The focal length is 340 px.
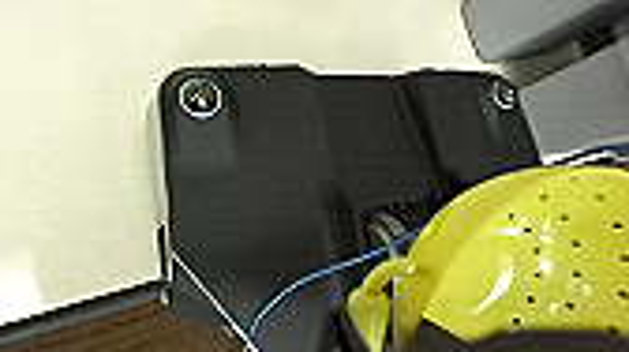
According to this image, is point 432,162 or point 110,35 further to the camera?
point 110,35

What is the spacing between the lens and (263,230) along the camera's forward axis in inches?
16.86

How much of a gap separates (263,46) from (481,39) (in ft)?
2.218

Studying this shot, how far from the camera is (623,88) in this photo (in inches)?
28.52

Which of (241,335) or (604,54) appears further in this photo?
(604,54)

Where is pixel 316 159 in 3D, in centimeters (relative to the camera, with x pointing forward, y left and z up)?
(47.4, -0.3, 2.3)

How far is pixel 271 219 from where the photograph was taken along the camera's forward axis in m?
0.435

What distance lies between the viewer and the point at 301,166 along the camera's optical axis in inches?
18.34

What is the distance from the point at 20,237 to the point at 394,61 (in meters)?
0.925

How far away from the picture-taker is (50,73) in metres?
0.665

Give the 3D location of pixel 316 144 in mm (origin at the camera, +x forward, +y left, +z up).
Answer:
(482, -3, 45)

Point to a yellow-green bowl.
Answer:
[526,252]

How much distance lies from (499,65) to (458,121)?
2.065 feet

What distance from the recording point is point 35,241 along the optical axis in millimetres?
618

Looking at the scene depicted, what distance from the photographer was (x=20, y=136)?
25.08 inches

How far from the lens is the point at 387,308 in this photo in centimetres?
15.9

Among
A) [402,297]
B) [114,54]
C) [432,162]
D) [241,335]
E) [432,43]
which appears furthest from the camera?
[432,43]

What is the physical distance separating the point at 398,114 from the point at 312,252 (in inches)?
11.97
